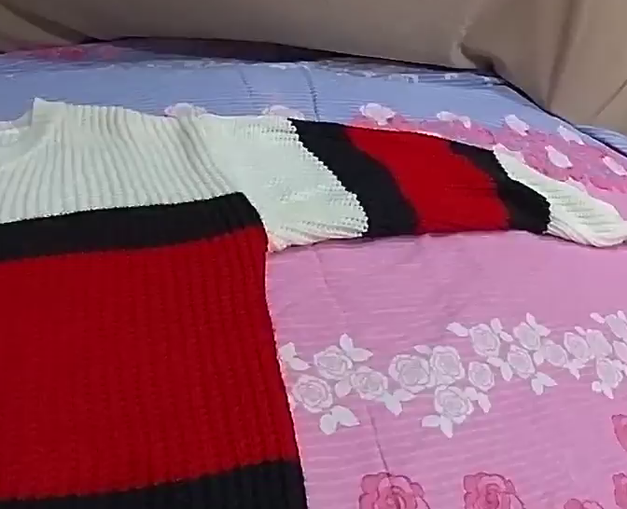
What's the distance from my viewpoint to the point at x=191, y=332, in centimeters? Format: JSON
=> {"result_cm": 30.0}
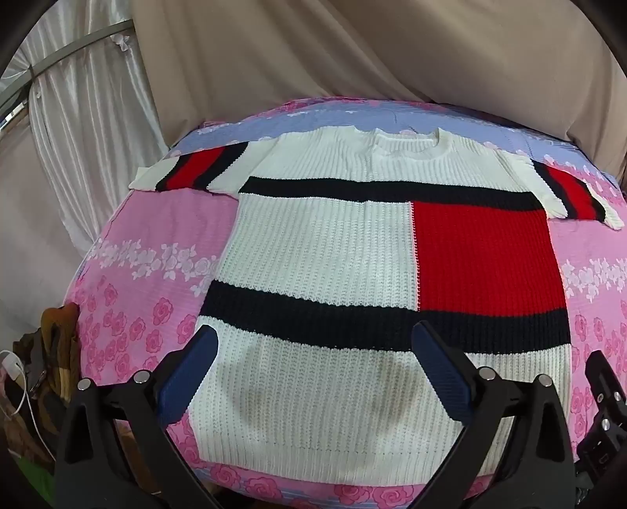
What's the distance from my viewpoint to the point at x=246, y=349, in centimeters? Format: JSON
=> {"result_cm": 21.8}
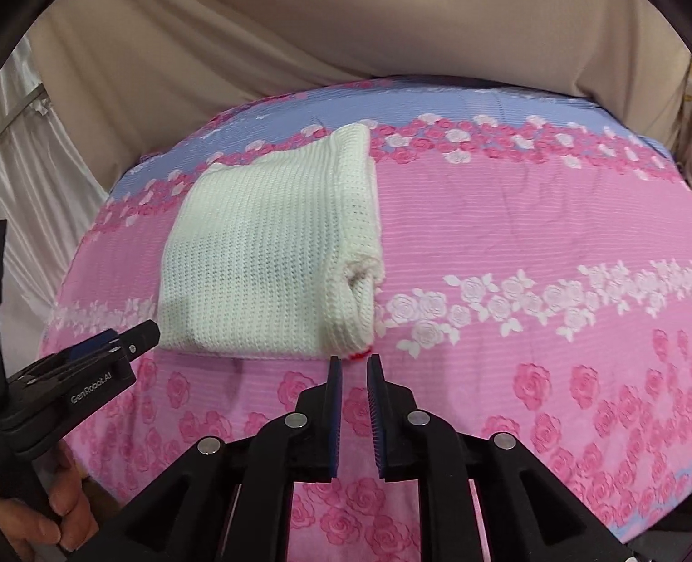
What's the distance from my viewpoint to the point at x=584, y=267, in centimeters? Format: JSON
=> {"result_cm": 21.3}
